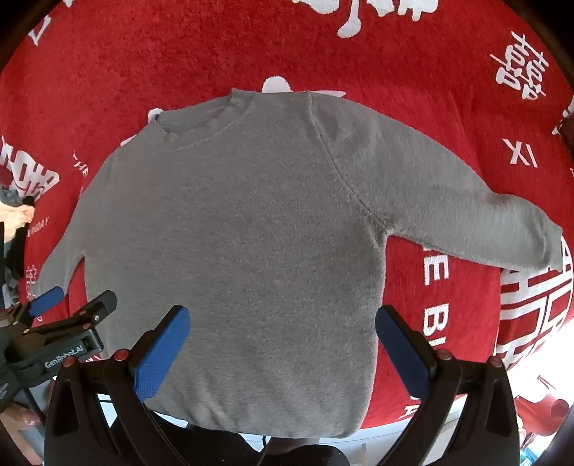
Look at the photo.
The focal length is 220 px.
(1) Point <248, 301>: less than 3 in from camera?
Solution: no
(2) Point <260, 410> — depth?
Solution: The depth is 7.6 in.
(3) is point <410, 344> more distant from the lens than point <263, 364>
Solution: no
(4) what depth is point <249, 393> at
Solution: Around 7.6 in.
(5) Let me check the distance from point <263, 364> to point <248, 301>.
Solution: Looks like 2.6 in.
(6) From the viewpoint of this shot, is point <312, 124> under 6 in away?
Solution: no
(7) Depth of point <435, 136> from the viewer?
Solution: Maybe 8.3 in.
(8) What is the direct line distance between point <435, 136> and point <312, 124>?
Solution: I get 6.5 in.
